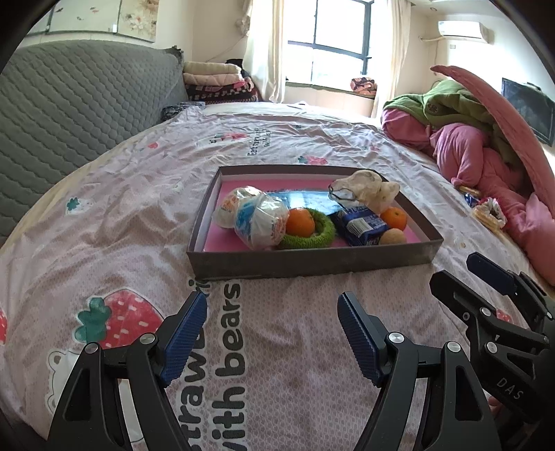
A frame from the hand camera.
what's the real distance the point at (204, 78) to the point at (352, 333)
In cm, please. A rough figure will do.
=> 200
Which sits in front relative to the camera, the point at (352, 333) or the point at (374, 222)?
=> point at (352, 333)
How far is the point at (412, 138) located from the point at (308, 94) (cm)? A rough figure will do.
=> 220
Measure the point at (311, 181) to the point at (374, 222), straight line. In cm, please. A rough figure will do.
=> 17
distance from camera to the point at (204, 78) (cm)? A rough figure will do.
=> 137
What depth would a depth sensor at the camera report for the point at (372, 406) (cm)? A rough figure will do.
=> 11
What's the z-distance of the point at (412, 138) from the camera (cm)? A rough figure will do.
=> 74
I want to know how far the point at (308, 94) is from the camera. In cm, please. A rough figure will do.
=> 237
